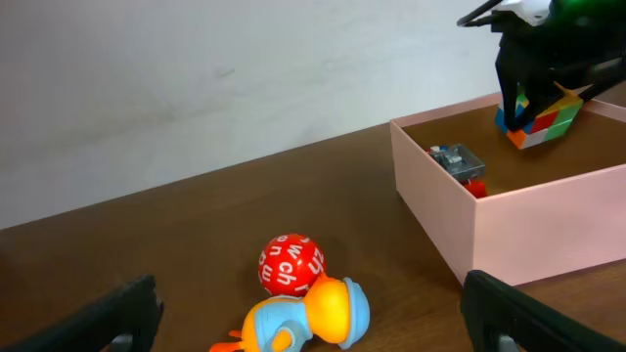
- If a vertical line swept across the image from left to right, which would it hit last: the multicoloured cube seen at (549, 127) or the ball? Format: JSON
- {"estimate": "the multicoloured cube"}
- Would pulling the multicoloured cube seen at (549, 127) toward the ball mean dragging it to the right in the image? Format: JSON
- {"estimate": "no"}
